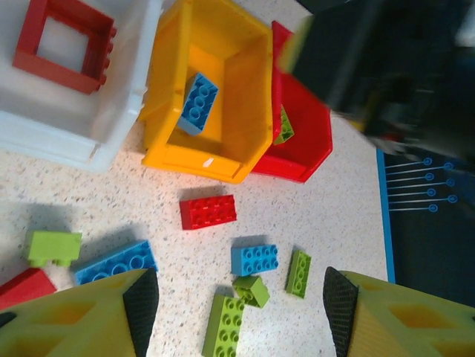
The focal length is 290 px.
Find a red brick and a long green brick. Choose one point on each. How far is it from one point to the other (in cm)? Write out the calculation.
Red brick: at (208, 211), depth: about 31.5 cm
Long green brick: at (226, 335), depth: about 30.7 cm
Gap in the image plane: about 13.3 cm
Depth gap = 31.5 - 30.7 = 0.8 cm
Distance = sqrt(gap in the image plane^2 + depth gap^2) = sqrt(13.3^2 + 0.8^2) = 13.3 cm
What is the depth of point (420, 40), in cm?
13.0
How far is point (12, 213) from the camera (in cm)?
21.5
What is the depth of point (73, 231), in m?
0.241
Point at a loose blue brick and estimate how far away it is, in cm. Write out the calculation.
Position in the image: (254, 259)
Opposite edges: (253, 246), (255, 274)
Size in the image = sqrt((255 - 253)^2 + (274 - 246)^2) = 28 px
Real size: about 3.3 cm
Depth = focal length * real size / size in the image = 290 * 3.3 / 28 = 34.2 cm
